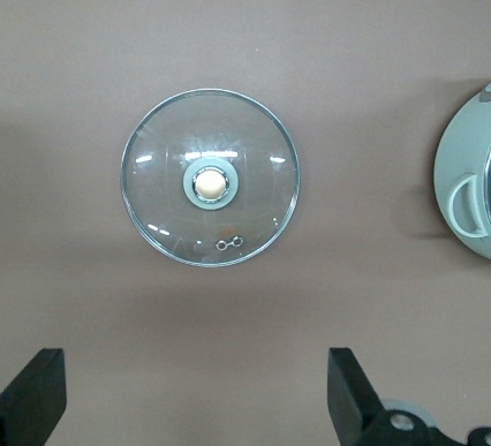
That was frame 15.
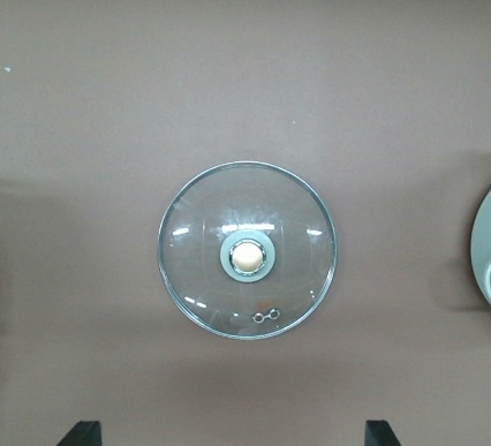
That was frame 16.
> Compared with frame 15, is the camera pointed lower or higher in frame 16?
higher
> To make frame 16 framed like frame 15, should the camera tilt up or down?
down
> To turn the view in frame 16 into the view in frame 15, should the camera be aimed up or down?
down
